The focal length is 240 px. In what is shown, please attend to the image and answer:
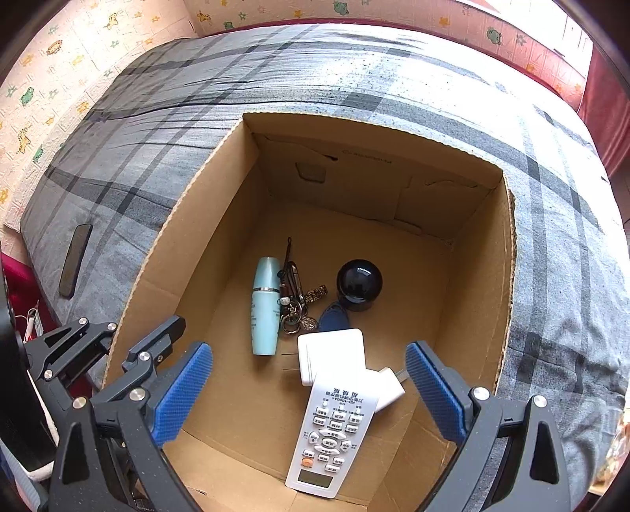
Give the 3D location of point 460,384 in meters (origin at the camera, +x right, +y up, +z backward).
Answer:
(0.056, -0.042, -0.072)

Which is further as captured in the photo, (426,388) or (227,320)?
(227,320)

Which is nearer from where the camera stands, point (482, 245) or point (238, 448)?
point (482, 245)

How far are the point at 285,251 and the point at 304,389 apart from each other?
135mm

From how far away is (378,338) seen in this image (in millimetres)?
203

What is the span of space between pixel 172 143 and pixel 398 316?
1.544 ft

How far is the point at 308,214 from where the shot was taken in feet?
0.83

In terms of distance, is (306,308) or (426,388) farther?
(306,308)

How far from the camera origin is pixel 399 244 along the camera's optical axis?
22.9cm

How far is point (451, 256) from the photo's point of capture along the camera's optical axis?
0.711 feet

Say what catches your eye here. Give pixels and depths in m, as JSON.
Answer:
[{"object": "box floor", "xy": [236, 394], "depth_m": 0.201}, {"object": "blue key fob", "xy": [334, 315], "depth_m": 0.211}, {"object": "remote control", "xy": [333, 433], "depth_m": 0.147}, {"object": "keys", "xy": [293, 299], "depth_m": 0.211}, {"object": "adapter", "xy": [331, 351], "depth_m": 0.175}, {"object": "teal bottle", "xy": [266, 307], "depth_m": 0.202}]

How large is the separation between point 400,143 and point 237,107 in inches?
14.77

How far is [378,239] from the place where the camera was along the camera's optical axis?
234 millimetres

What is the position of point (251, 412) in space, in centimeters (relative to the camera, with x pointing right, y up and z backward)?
(-5.6, -12.9, -19.4)

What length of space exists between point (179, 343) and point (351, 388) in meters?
0.14

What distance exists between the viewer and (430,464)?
103 mm

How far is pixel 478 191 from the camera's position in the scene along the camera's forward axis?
14.9 centimetres

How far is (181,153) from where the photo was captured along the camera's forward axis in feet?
1.12
